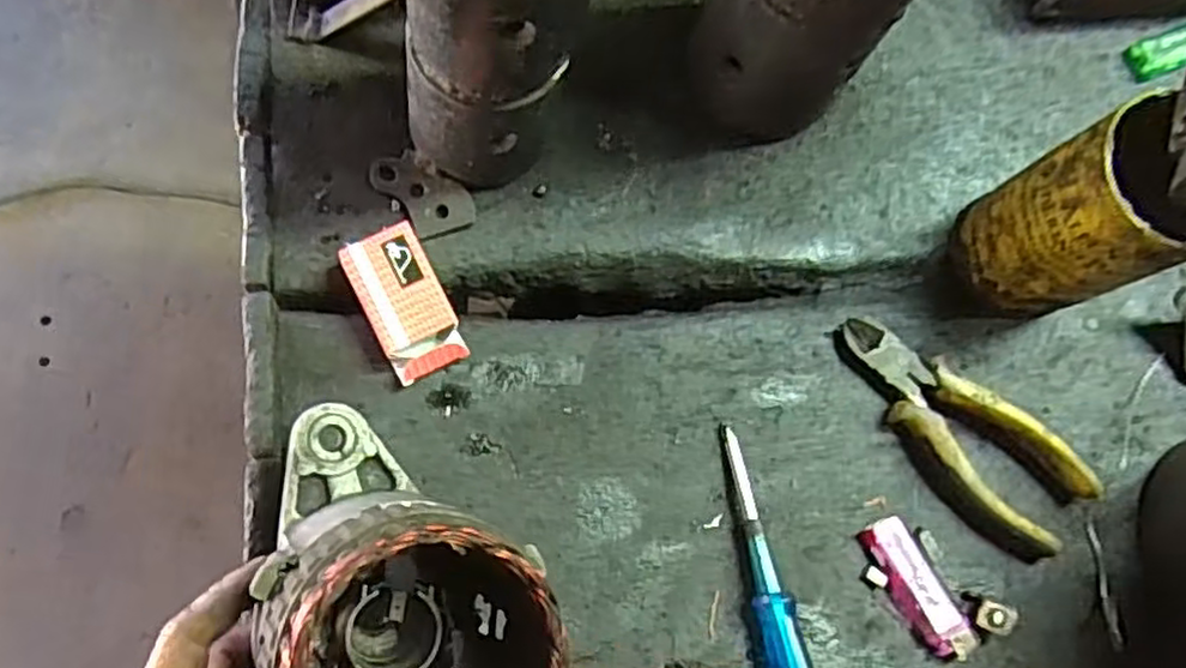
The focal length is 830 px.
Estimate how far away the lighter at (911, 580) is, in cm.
44.0
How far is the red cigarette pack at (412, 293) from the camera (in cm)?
44.3
